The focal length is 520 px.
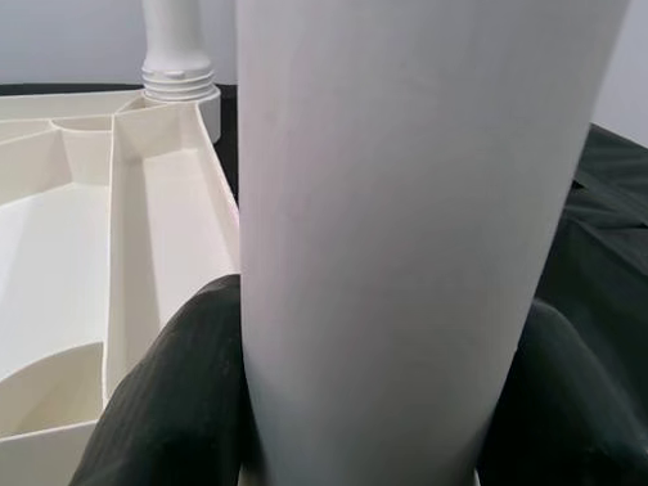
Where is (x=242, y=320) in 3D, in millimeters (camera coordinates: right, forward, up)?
(-10, 65, -10)

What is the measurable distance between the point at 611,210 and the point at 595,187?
0.120 ft

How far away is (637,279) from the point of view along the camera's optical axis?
276 millimetres

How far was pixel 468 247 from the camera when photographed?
0.052 metres

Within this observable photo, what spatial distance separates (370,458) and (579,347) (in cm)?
2.9

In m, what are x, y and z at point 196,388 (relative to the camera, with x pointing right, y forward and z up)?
(-0.014, 0.058, -0.016)

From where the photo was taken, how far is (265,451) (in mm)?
65

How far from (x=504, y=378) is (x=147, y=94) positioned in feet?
1.078

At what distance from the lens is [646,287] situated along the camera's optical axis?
269 millimetres

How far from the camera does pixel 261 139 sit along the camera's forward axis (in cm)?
5.4

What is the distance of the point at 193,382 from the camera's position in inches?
2.30

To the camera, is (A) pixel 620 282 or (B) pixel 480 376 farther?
(A) pixel 620 282

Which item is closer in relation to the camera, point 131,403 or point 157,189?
point 131,403

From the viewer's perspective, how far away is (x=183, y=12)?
12.86 inches

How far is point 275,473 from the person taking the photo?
66 millimetres

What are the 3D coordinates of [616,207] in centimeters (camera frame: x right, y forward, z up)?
(19.4, 34.9, 2.3)

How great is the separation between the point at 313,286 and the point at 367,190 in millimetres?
11

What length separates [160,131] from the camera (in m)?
0.316

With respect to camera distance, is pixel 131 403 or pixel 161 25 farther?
pixel 161 25

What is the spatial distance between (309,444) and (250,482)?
0.015 meters
